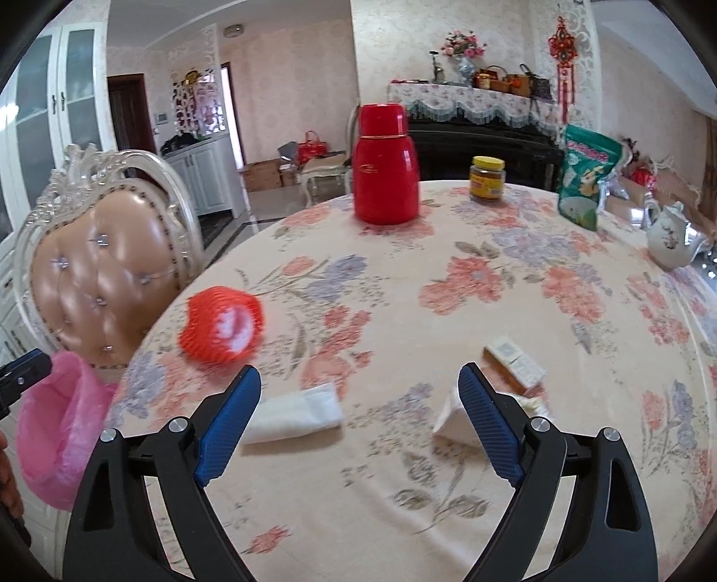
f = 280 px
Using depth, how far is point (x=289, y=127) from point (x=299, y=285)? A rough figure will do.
3.83 m.
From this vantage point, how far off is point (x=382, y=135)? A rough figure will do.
0.44 m.
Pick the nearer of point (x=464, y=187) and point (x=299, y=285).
Point (x=299, y=285).
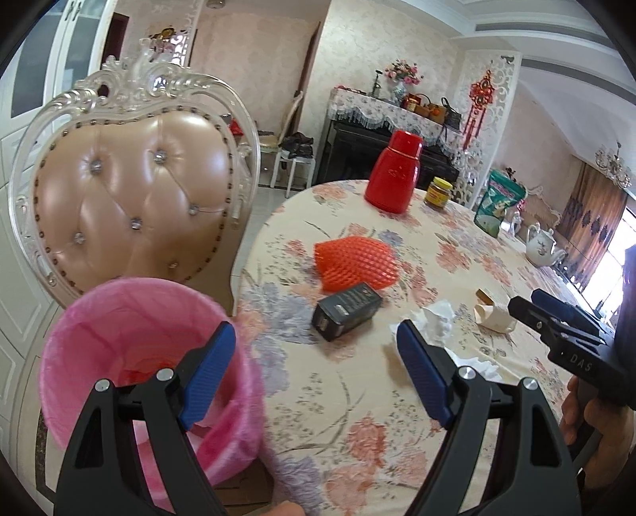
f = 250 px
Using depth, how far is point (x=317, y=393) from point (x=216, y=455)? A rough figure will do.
0.13 m.
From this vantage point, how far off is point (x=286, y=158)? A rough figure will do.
2.27 m.
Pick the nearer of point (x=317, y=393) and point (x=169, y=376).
Point (x=169, y=376).
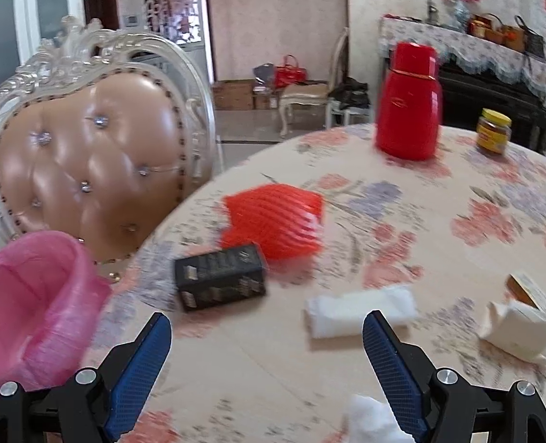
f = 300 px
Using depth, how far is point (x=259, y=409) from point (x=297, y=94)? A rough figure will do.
2.73 m.
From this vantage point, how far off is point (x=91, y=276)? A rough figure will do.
0.27 m.
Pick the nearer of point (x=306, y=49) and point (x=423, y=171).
Point (x=423, y=171).
